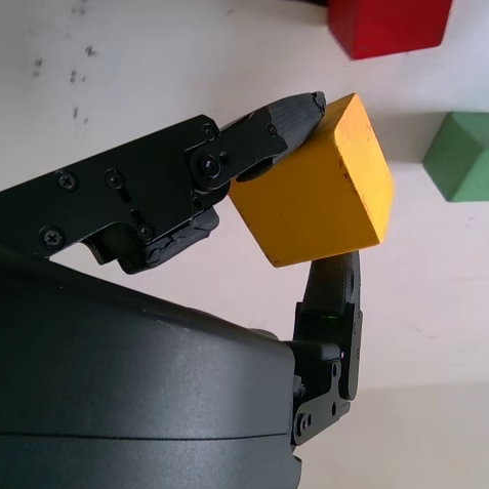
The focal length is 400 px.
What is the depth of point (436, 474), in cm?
66.8
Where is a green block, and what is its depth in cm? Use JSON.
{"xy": [479, 153], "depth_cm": 25.8}
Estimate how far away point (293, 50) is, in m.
0.23
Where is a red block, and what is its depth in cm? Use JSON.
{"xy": [371, 28], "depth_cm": 18.5}
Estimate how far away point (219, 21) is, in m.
0.21
